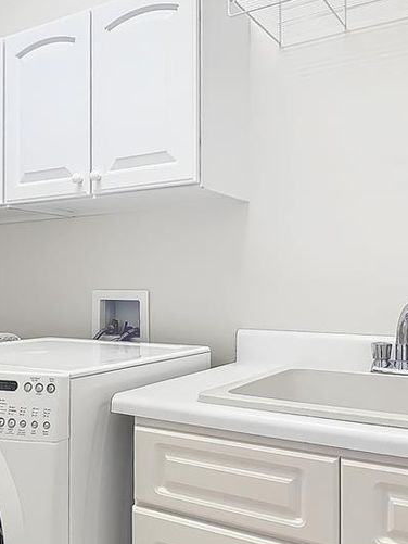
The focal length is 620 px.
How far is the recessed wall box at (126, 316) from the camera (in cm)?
216.8
